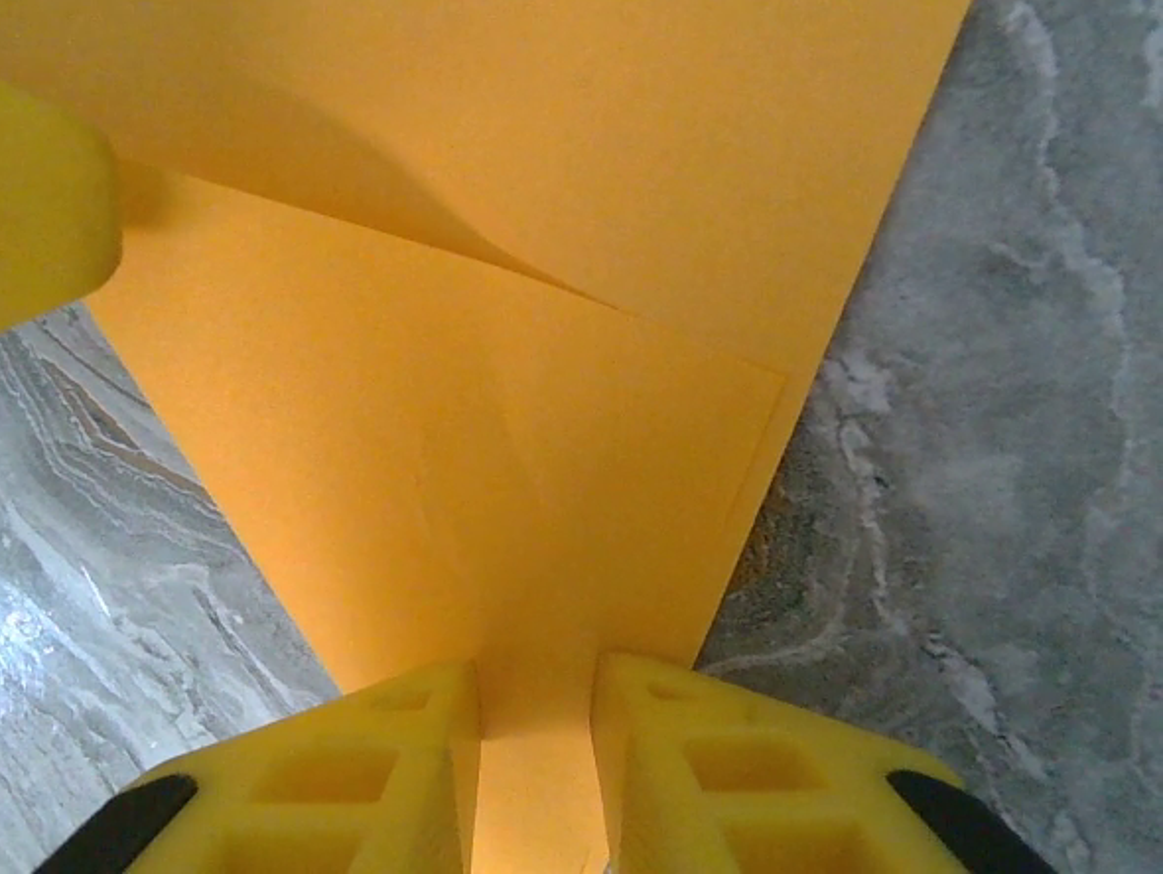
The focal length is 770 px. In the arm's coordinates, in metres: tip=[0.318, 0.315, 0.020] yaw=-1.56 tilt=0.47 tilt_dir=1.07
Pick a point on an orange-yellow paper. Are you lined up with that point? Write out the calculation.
Orange-yellow paper: at (657, 123)
Going straight down, the gripper lands at: (548, 686)
Gap right in the picture ≈ 0.014 m
Gap up in the picture ≈ 0.065 m
Picture right, in the arm's axes = (cos(yaw), sin(yaw)) = (cos(-1.56), sin(-1.56)) = (0.011, -1.000)
Picture up, in the arm's axes = (-sin(yaw), cos(yaw)) = (1.000, 0.011)
Move = gap right × picture right + gap up × picture up = 0.014 × (0.011, -1.000) + 0.065 × (1.000, 0.011) = (0.065, -0.013) m
Target = tip + move = (0.318, 0.315) + (0.065, -0.013) = (0.383, 0.302) m
Length of the move = √(0.065² + (-0.013)²) = 0.066 m
Lined up (within 0.02 m)? 0.066 ≥ 0.02, so no
